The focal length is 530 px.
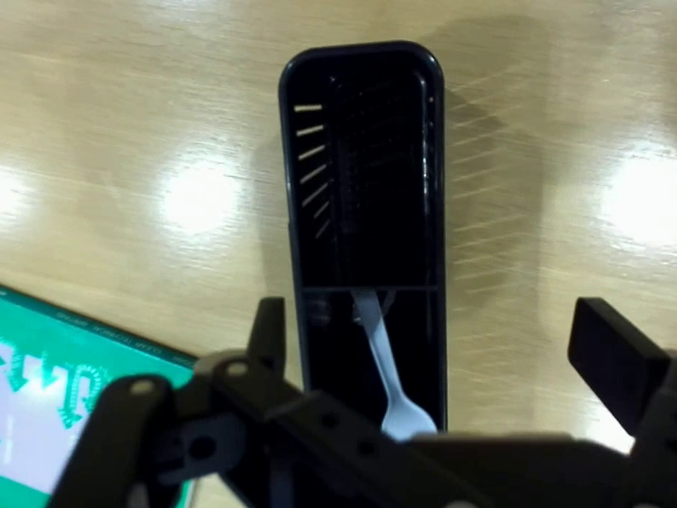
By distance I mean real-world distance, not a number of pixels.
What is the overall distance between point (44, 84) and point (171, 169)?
0.10m

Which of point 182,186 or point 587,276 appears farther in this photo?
point 182,186

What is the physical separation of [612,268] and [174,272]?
275mm

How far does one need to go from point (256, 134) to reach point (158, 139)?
0.07m

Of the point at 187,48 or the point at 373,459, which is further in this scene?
the point at 187,48

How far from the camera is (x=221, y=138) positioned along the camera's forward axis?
329 mm

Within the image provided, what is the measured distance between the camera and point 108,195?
352 mm

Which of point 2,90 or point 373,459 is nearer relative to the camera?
point 373,459

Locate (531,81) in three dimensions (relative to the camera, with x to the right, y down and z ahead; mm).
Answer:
(104, -94, 292)

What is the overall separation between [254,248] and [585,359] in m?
0.23

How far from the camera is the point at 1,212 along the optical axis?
0.37 m

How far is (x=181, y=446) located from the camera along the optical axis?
0.11 meters

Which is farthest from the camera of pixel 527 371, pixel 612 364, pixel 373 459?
pixel 527 371

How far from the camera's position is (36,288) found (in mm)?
382

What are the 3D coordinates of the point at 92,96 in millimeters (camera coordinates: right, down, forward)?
(-157, -100, 335)

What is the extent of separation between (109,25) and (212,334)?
0.680 feet

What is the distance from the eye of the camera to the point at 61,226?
1.197 feet

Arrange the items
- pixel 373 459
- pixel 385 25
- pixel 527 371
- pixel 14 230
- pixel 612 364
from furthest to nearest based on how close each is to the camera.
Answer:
pixel 14 230 → pixel 527 371 → pixel 385 25 → pixel 612 364 → pixel 373 459

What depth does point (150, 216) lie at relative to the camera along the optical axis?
1.152 ft

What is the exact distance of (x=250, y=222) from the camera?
0.34 m

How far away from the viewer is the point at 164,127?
0.33m

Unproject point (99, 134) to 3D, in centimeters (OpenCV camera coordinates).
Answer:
(-15.5, -7.7, 34.2)

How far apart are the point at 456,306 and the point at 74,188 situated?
26.4 cm
